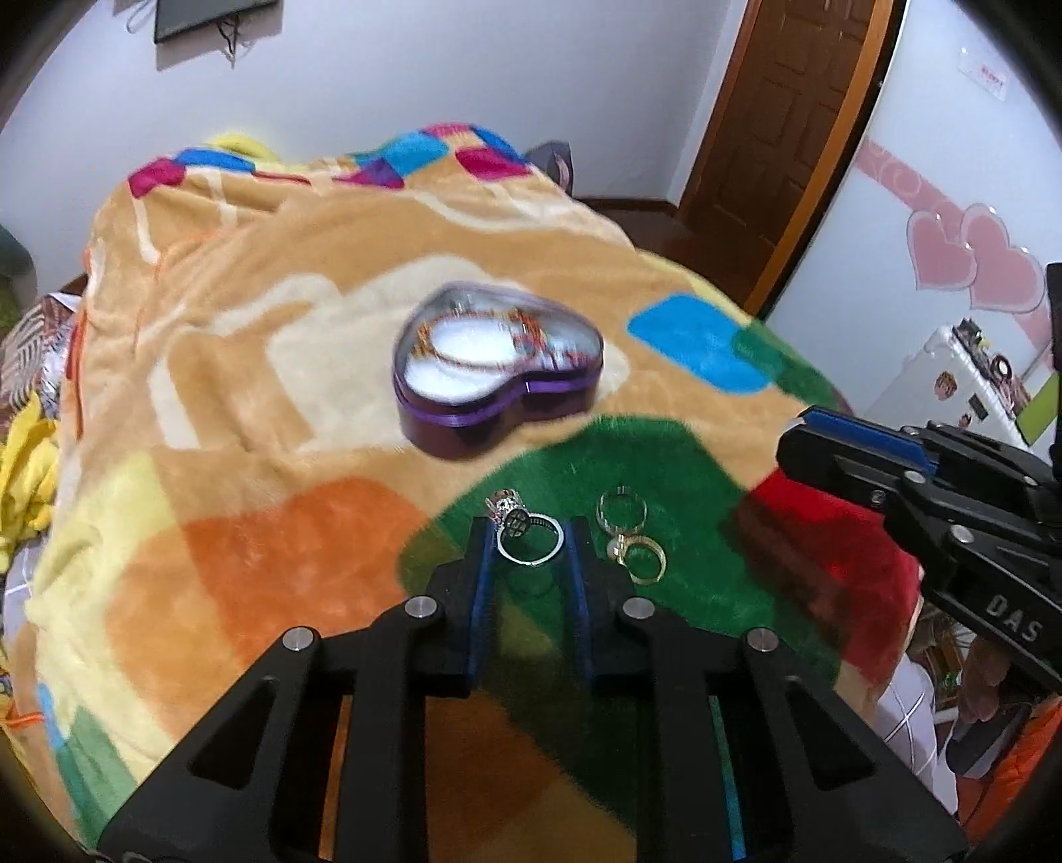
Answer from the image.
Planning a pinch grasp: is the purple heart-shaped jewelry box at 498,372 narrower than the 7 centimetres finger gap?
nope
Tell me which of the purple heart-shaped jewelry box at 498,372 and the wooden door at 776,120 sits nearer to the lens. Tell me briefly.
It's the purple heart-shaped jewelry box.
